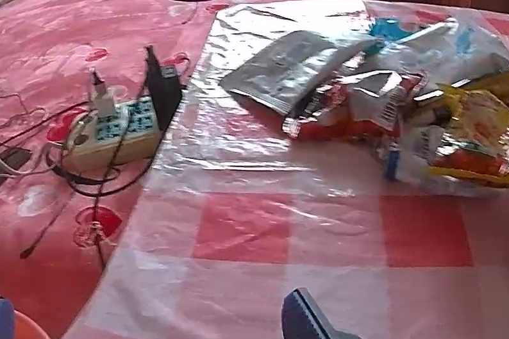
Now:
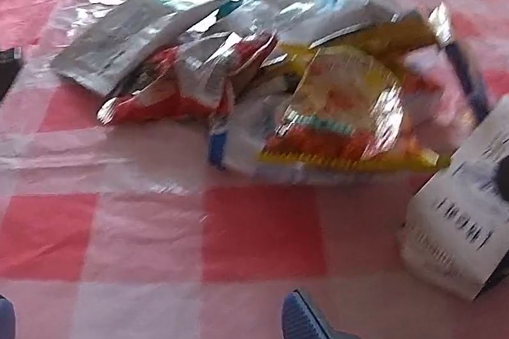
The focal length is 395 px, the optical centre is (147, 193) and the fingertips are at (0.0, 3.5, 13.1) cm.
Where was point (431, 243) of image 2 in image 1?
out of view
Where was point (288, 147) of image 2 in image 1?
[450, 164]
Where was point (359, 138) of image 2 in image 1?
[498, 161]
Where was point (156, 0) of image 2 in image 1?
[315, 35]
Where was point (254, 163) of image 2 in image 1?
[419, 176]
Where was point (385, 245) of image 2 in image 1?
out of view
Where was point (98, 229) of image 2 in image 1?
[296, 223]
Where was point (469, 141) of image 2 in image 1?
out of view
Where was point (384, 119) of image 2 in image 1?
out of view
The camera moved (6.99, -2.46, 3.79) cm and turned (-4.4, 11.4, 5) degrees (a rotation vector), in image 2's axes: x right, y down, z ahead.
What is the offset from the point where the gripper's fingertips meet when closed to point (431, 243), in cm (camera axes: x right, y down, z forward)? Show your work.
Match in image 1: out of view, so can't triangulate
Depth by eye ≈ 13.6 cm
Right of the camera ≈ 12.2 cm
Down from the camera ≈ 2.2 cm
Offset = (right, down, depth) - fingertips = (12.2, 2.2, 13.6) - (0.0, 3.5, 13.1) = (12.2, -1.3, 0.5) cm
Would closing now pinch that exact spot? no
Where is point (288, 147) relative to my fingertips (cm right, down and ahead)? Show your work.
Match in image 1: (450, 164)
Lens distortion: too large to triangulate
Depth by eye ≈ 16.7 cm
Right of the camera ≈ 6.3 cm
Down from the camera ≈ -2.0 cm
Offset = (right, down, depth) - fingertips = (6.3, -2.0, 16.7) - (0.0, 3.5, 13.1) = (6.3, -5.5, 3.6) cm
Would closing now pinch that exact spot? no
